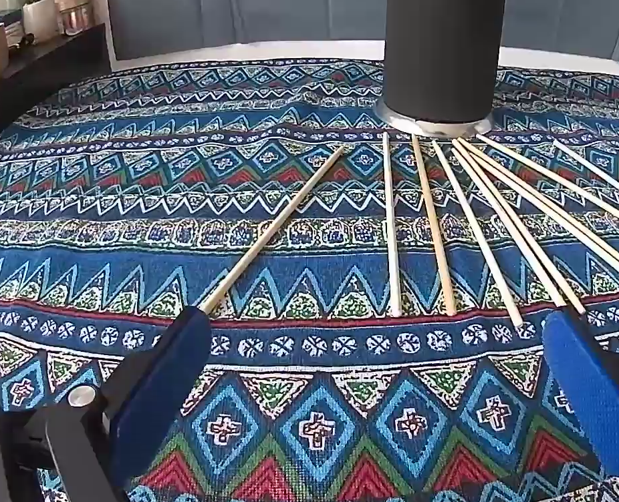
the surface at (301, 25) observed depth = 58.3 cm
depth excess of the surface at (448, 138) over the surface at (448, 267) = 11.7 cm
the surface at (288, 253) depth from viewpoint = 23.4 cm
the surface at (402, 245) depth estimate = 23.3 cm
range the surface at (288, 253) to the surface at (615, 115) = 43.7 cm
